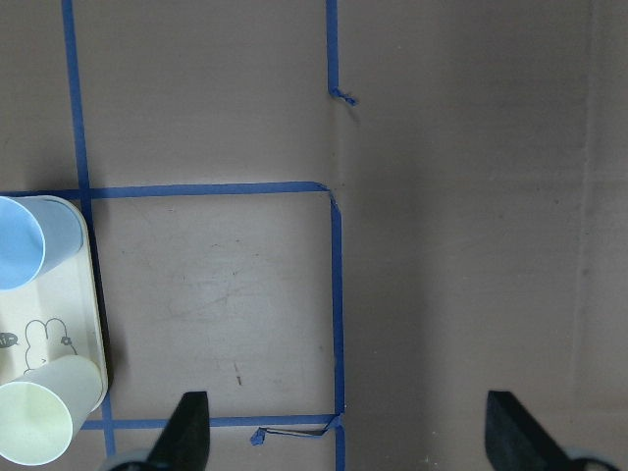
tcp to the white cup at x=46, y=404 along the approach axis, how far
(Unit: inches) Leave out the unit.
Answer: 11.4
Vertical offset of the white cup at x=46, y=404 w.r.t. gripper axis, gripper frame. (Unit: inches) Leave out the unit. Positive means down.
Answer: 5.9
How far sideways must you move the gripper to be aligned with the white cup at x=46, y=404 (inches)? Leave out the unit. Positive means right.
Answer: -11.5
